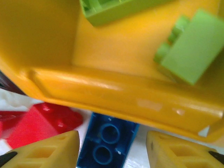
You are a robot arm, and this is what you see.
Operator: Which one is closer to the lens, the blue brick at 107,145 or the surface at 158,123, in this image? Tell me briefly.
Robot: Looks like the surface at 158,123.
Operator: distance from camera to the red brick at 38,122? Tell me briefly.
Robot: Depth: 92 millimetres.
Operator: Find out if the surface at 193,37 is farther than 200 millimetres from the camera
Return a boolean.
Robot: False
Operator: Distance from the red brick at 38,122 to the blue brick at 107,145? Tell me briefly.
Robot: Straight line: 48 millimetres.
Operator: Can you tell how far the surface at 198,61 is from the camera? Tell me briefly.
Robot: About 65 millimetres from the camera.
